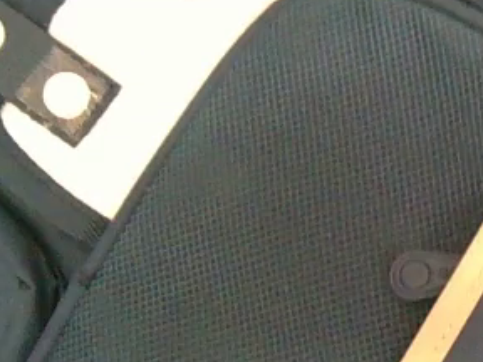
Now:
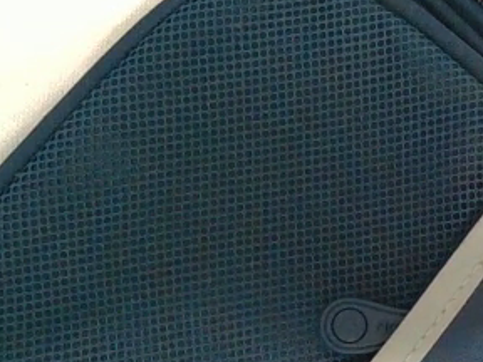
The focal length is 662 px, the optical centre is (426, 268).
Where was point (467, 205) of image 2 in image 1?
out of view
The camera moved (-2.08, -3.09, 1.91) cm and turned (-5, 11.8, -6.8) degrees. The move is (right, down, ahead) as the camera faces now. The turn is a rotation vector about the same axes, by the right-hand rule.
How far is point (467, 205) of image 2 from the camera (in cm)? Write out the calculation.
In image 1: out of view, so can't triangulate
Depth by eye ≈ 16.2 cm
